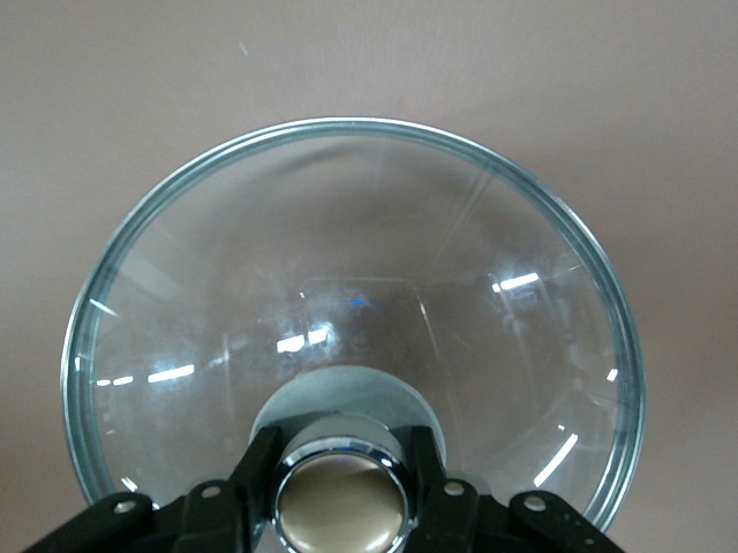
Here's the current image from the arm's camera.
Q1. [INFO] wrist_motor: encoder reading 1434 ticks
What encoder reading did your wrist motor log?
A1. 1434 ticks

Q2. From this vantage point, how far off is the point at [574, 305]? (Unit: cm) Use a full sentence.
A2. From the viewpoint of this photo, the point at [574, 305] is 23.4 cm away.

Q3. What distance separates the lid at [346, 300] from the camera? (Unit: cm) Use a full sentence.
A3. The camera's distance to the lid at [346, 300] comes out to 24.2 cm.

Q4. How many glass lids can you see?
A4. One

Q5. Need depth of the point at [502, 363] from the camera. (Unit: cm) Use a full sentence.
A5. The distance between the lens and the point at [502, 363] is 24.6 cm.

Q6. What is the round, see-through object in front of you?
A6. A glass lid

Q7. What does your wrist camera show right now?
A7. A round clear glass lid with a metal-rimmed knob lies on a plain beige surface, with black gripper parts at the bottom of the view.

